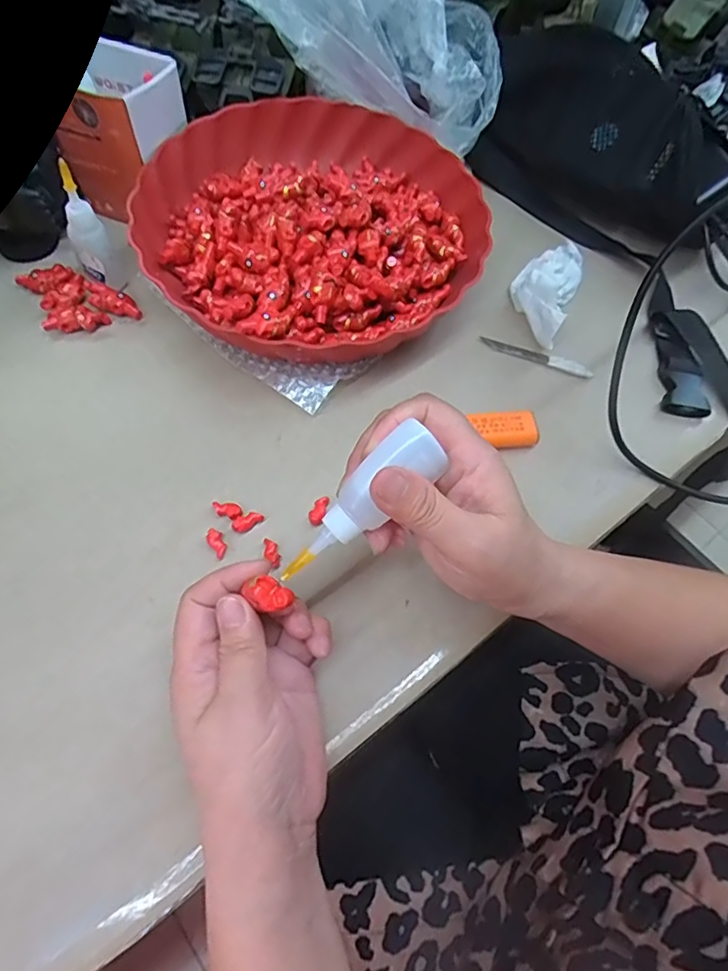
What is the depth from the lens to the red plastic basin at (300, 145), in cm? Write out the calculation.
Edge pixels: (128, 230), (491, 230)
Physical size across the view ≈ 27.1 cm
Size in pixels = 491 - 128 = 363 px
Focal length ≈ 560 px
Distance = focal length * physical size / size in pixels = 560 * 27.1 / 363 = 41.8 cm
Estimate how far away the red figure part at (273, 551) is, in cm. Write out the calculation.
Edge pixels: (273, 540), (272, 568)
Physical size across the view ≈ 1.6 cm
Size in pixels = sqrt((273 - 272)^2 + (568 - 540)^2) = 28 px
Distance = focal length * physical size / size in pixels = 560 * 1.6 / 28 = 32.0 cm
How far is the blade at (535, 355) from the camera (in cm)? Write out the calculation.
Edge pixels: (479, 338), (592, 374)
Physical size across the view ≈ 8.6 cm
Size in pixels = sqrt((592 - 479)^2 + (374 - 338)^2) = 119 px
Distance = focal length * physical size / size in pixels = 560 * 8.6 / 119 = 40.5 cm
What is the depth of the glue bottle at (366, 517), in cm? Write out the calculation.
Edge pixels: (282, 582), (432, 433)
Physical size across the view ≈ 9.5 cm
Size in pixels = sqrt((432 - 282)^2 + (582 - 433)^2) = 211 px
Distance = focal length * physical size / size in pixels = 560 * 9.5 / 211 = 25.2 cm
